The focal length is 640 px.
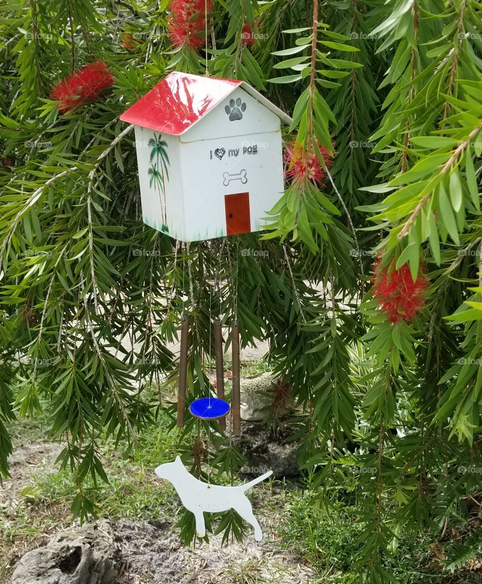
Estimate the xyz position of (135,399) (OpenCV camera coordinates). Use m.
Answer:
(-0.19, 0.19, 1.14)

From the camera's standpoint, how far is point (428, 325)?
110cm

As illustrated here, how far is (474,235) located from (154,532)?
1899 millimetres

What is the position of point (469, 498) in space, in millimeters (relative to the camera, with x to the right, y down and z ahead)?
(819, 739, 2273)

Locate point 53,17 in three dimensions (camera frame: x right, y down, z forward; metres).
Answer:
(-0.39, -0.57, 1.33)

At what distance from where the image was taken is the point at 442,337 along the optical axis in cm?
110

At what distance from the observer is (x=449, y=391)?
867 millimetres

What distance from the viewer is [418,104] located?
73 cm

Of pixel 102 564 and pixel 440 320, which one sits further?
pixel 102 564

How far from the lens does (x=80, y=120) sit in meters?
1.28

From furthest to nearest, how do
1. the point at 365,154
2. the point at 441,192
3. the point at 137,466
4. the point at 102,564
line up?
the point at 137,466 → the point at 102,564 → the point at 365,154 → the point at 441,192

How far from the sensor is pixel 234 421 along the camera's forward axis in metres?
1.10

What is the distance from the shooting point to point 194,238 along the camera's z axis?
0.97m

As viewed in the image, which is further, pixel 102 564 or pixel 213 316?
pixel 102 564

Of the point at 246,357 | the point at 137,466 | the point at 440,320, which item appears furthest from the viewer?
the point at 246,357

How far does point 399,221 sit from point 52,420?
780 mm

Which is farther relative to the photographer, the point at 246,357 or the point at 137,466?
the point at 246,357

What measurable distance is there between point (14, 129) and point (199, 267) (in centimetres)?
50

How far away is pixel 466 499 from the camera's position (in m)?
2.32

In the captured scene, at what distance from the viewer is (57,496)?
2614mm

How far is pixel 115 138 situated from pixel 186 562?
1612 mm

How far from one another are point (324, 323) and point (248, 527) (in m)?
1.53

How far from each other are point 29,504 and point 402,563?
58.3 inches
